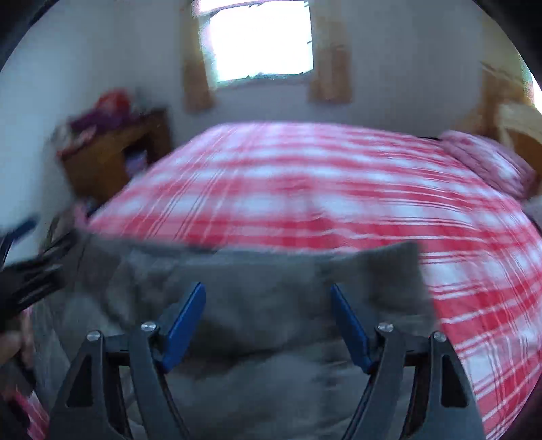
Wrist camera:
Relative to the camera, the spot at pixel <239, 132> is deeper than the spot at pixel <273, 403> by 86.9 centimeters.
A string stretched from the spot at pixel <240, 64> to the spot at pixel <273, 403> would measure 236.3 centimeters.
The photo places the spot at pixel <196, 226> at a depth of 37.0 centimeters.
